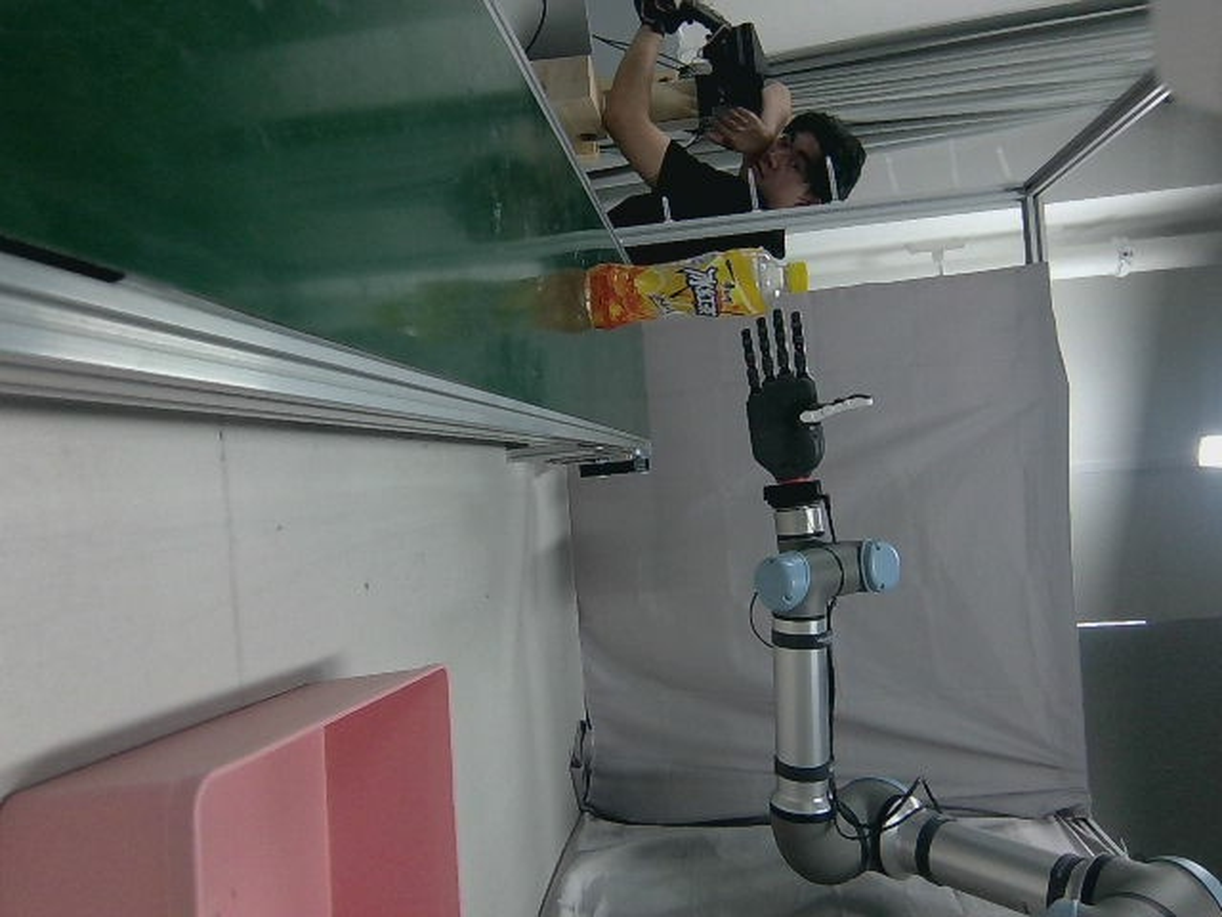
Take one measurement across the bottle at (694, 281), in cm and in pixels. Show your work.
Real size ≈ 6.3 cm
Endpoints: (693, 258), (698, 316)
Size in the image = √((698 - 693)² + (316 - 258)²) = 58 px
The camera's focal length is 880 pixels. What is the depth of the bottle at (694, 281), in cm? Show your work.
Depth = focal length · real size / size in the image = 880 · 6.3 / 58 = 95.6 cm
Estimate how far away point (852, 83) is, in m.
2.770
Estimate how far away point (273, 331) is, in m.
0.259
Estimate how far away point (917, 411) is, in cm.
164.6
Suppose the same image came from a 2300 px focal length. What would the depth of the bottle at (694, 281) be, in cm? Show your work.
Depth = focal length · real size / size in the image = 2300 · 6.3 / 58 = 249.8 cm
